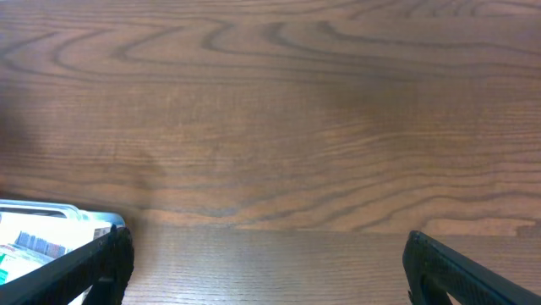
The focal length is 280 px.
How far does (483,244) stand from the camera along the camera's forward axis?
1.008 feet

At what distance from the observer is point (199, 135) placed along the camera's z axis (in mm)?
366

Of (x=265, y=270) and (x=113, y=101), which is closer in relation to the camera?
(x=265, y=270)

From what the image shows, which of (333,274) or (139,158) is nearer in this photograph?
(333,274)

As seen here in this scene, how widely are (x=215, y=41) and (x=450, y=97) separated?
325mm

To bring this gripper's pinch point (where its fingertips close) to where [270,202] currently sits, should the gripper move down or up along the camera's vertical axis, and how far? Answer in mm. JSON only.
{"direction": "down", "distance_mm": 28}

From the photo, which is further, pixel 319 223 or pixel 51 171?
pixel 51 171

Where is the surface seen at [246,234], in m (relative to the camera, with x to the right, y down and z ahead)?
(-0.026, 0.100, 0.332)

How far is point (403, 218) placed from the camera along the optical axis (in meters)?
0.32

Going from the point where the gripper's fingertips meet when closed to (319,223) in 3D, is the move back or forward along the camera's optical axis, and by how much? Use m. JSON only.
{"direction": "forward", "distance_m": 0.233}

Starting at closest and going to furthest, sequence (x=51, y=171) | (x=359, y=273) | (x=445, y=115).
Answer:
1. (x=359, y=273)
2. (x=445, y=115)
3. (x=51, y=171)

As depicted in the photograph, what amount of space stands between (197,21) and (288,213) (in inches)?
12.05

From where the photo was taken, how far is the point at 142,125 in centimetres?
37.7

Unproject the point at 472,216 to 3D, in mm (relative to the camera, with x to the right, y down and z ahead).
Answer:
(237, 75, 315)

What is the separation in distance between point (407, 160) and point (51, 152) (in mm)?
476

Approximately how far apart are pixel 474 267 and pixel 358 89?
321 mm

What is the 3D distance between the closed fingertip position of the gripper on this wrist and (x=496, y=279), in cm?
6.2

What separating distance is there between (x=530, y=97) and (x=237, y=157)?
1.232ft

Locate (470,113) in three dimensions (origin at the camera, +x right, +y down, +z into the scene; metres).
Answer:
(0.255, -0.048, 0.342)

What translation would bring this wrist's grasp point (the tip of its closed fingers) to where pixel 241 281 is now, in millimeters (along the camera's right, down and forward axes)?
(-31, 118, 226)

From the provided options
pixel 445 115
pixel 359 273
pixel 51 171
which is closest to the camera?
pixel 359 273

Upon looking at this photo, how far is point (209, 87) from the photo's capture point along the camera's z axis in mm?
381

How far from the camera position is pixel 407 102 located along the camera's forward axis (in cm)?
35.2

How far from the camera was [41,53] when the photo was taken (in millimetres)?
418

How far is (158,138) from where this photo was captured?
37.1 centimetres

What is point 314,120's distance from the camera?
357mm

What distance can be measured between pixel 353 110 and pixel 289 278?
221 millimetres
